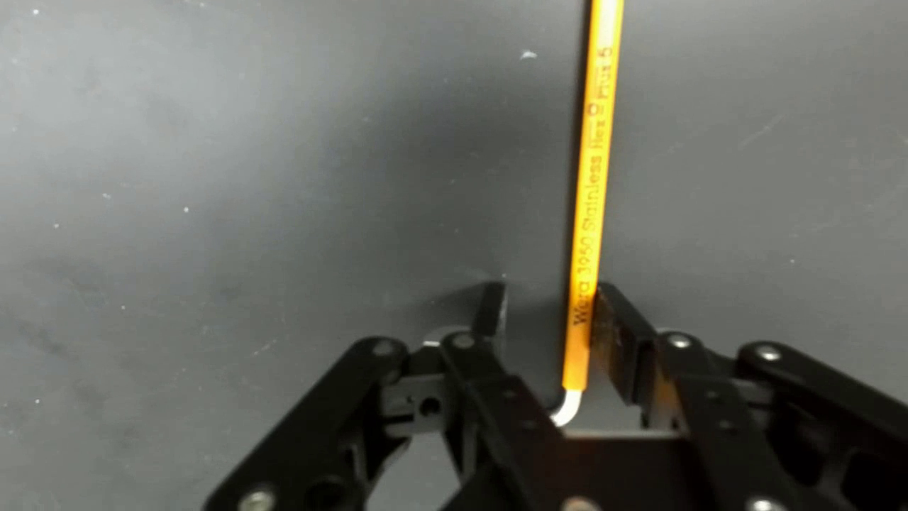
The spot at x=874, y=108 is 0.0 cm above the work surface.
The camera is 15.3 cm above the work surface.
